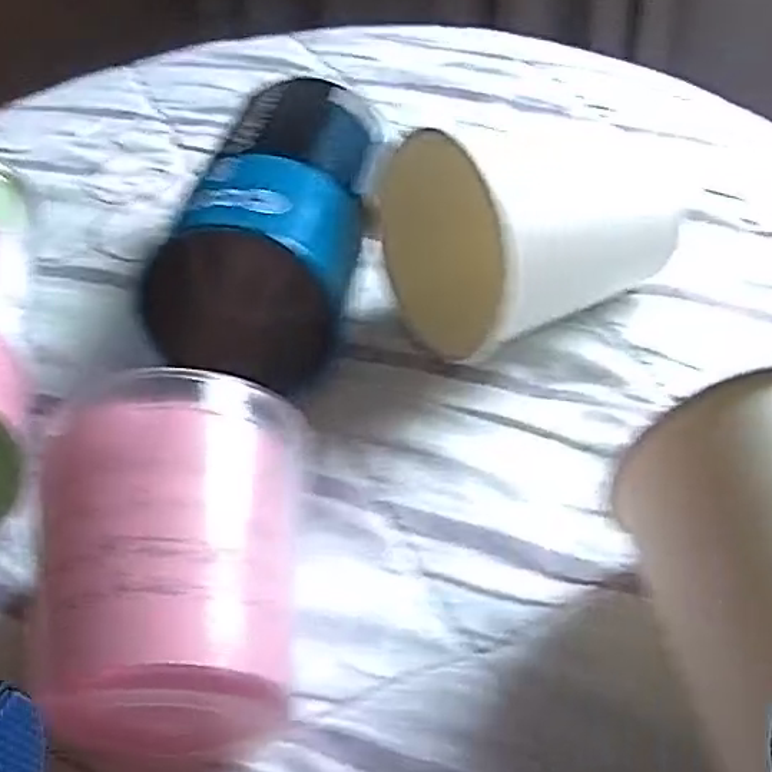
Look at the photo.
Imagine a barrier running down the right edge of the frame. Which would be nearer to it sideways, the pink cup at (171, 480) or the white paper cup at (504, 235)?
Answer: The white paper cup.
Going left to right through the image, is the pink cup at (171, 480) the first of the pink cup at (171, 480) and the white paper cup at (504, 235) you would count?
Answer: Yes.
Scanning this photo from top to bottom, which of the white paper cup at (504, 235) or the pink cup at (171, 480) do you reach last?
Answer: The pink cup.
